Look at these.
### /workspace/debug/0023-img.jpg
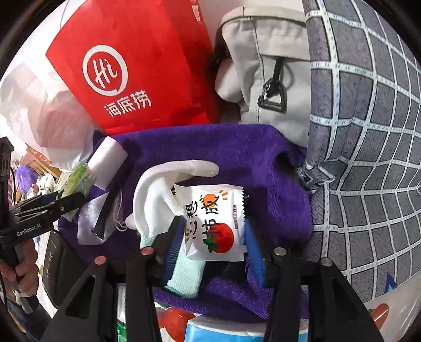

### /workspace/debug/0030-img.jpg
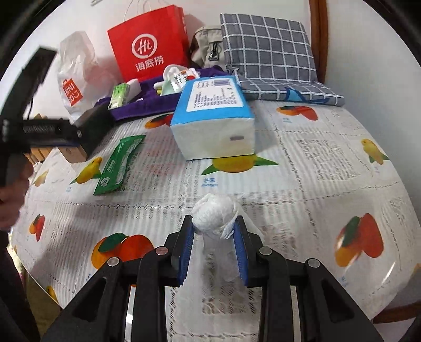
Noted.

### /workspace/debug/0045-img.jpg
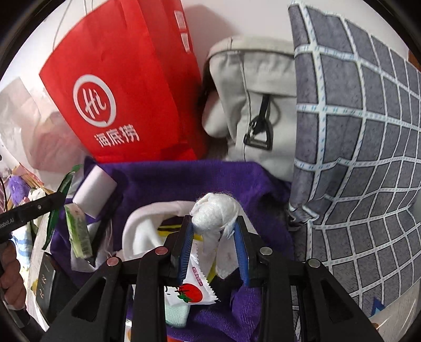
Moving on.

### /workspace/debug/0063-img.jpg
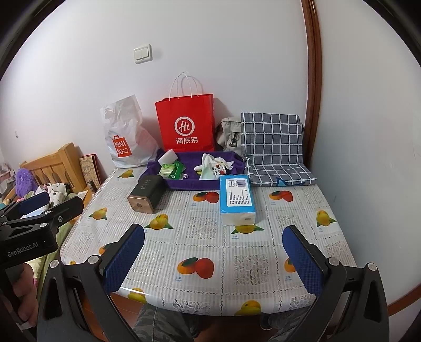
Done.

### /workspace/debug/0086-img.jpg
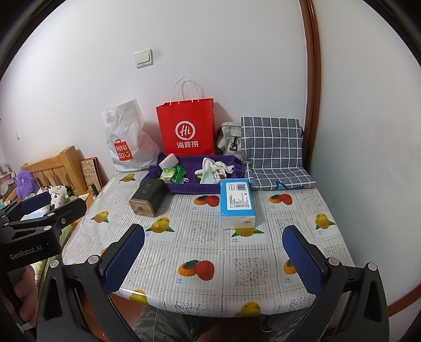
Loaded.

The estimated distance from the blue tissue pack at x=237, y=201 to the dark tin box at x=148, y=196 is 263 mm.
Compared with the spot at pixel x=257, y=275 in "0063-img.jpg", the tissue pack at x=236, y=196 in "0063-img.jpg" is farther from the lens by 130 mm.
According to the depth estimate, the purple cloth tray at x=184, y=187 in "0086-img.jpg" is 544 mm from the camera.
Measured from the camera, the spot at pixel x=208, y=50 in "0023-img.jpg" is 177 mm away.
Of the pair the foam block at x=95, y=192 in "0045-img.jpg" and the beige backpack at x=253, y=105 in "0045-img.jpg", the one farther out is the foam block.
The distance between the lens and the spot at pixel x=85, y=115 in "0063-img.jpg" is 696 mm.
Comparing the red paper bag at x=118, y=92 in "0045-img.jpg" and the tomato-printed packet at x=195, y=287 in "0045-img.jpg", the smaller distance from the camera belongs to the tomato-printed packet.
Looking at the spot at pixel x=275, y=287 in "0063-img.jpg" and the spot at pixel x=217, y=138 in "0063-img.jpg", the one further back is the spot at pixel x=217, y=138 in "0063-img.jpg".
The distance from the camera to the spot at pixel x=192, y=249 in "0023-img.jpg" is 116 mm.
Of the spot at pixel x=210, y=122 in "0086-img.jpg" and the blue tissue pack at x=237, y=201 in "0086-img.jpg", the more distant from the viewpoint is the spot at pixel x=210, y=122 in "0086-img.jpg".
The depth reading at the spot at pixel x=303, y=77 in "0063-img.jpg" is 584 mm.
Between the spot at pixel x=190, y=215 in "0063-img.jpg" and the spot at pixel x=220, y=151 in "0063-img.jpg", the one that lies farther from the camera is the spot at pixel x=220, y=151 in "0063-img.jpg".
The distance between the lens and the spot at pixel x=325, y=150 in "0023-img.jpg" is 109 mm.
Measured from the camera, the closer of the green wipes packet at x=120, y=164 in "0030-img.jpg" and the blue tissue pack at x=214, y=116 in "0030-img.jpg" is the blue tissue pack.
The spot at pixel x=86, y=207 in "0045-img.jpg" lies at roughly 200 mm from the camera.
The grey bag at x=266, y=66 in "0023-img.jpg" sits 137 mm from the camera.
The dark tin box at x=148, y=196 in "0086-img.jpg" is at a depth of 461 mm.
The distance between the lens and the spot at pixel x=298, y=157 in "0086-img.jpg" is 621 mm.
